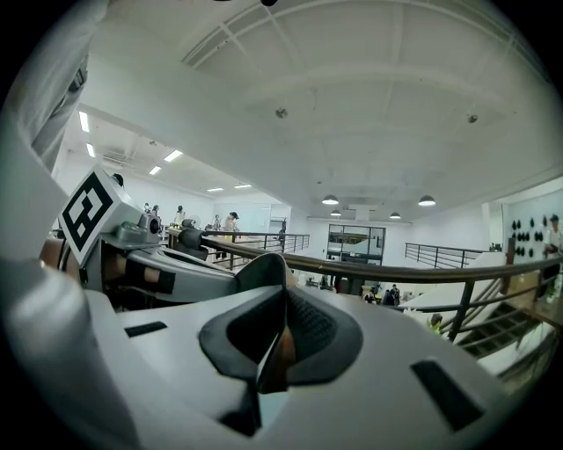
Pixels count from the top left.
the depth at the point at (315, 264)?
A) 107 cm B) 69 cm
=> B
Which has the lower depth value, the point at (310, 296) or the point at (327, 264)?
A) the point at (327, 264) B) the point at (310, 296)
=> B
what depth is the point at (343, 192) at
A) 284 cm B) 509 cm C) 1628 cm D) 910 cm
=> B
camera to the point at (204, 137) distance pls
A) 174 cm B) 293 cm C) 493 cm
=> A
